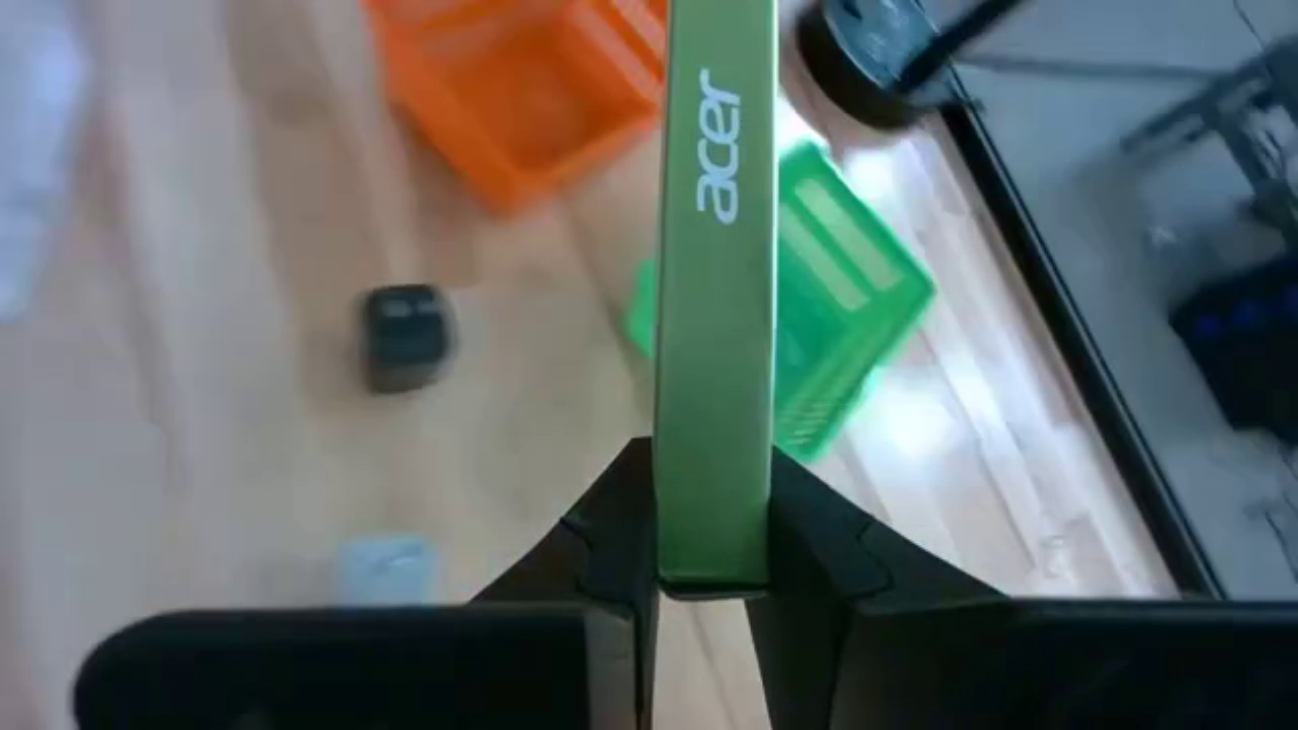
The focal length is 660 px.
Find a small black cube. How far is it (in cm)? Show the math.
Position in the image: (402, 311)
Endpoints: (405, 286), (409, 390)
Size in the image = √((409 − 405)² + (390 − 286)²) = 104 px
Real size ≈ 4.3 cm
Distance = focal length × real size / size in the image = 660 × 4.3 / 104 = 27.3 cm
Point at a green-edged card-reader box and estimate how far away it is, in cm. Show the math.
Position in the image: (718, 149)
Endpoints: (659, 295), (772, 298)
Size in the image = √((772 − 659)² + (298 − 295)²) = 113 px
Real size ≈ 1.5 cm
Distance = focal length × real size / size in the image = 660 × 1.5 / 113 = 8.8 cm
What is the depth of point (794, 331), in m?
0.38
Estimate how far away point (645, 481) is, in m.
0.09
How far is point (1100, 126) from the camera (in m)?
2.40
